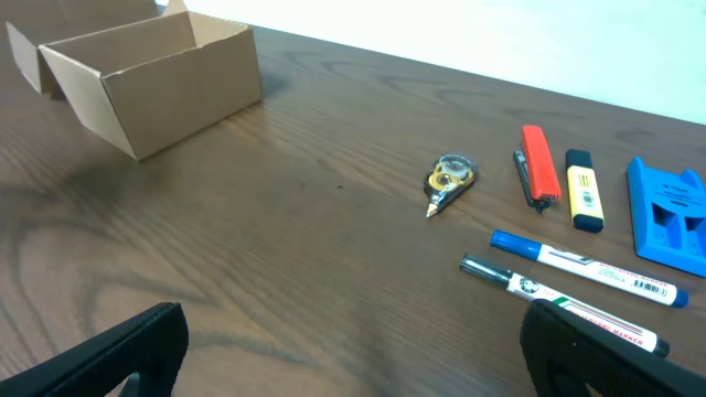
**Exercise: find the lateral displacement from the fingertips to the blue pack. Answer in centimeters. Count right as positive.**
+28.8

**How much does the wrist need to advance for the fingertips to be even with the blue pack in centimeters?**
22.4

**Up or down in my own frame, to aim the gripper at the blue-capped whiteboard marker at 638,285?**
down

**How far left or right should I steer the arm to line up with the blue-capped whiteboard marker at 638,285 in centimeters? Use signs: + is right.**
+21.7

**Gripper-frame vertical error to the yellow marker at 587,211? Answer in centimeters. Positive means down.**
+7.5

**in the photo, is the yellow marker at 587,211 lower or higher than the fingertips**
higher

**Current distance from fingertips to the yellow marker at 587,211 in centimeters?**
31.6

